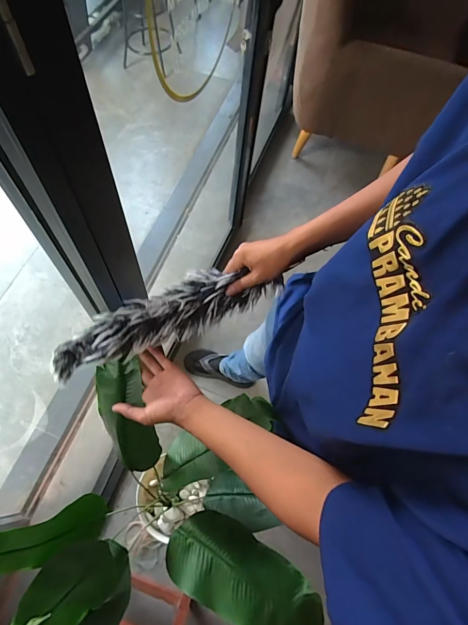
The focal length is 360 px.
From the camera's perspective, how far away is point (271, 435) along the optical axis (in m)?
0.49

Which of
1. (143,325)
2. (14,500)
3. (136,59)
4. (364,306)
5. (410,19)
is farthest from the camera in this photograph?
(136,59)

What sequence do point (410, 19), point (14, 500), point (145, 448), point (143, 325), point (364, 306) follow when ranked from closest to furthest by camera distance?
point (364, 306) < point (143, 325) < point (145, 448) < point (14, 500) < point (410, 19)

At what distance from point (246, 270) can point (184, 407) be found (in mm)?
237

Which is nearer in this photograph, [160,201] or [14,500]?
[14,500]

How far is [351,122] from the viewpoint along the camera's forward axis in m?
1.40

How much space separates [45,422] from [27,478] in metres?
0.20

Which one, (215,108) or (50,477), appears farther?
(215,108)

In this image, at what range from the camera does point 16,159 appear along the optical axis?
367mm

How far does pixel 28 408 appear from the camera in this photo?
1362 millimetres

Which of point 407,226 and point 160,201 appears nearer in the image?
point 407,226

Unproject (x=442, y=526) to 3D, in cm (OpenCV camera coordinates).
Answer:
(12.2, 12.6, 23.2)

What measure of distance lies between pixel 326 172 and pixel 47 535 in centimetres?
186.7

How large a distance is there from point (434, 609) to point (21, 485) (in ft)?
4.62

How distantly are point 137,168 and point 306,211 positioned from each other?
93.2 cm

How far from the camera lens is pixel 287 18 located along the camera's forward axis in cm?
165.7

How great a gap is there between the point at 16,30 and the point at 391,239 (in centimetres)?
35.8

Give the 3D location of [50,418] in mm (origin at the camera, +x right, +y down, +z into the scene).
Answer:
(-703, 400, 1322)

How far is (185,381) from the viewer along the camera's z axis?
23.19 inches

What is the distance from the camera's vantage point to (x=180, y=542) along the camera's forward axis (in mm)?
629

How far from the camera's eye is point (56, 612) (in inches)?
24.92

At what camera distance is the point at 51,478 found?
1.26 meters

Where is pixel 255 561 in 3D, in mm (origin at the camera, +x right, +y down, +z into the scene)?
(30, 404, 609)
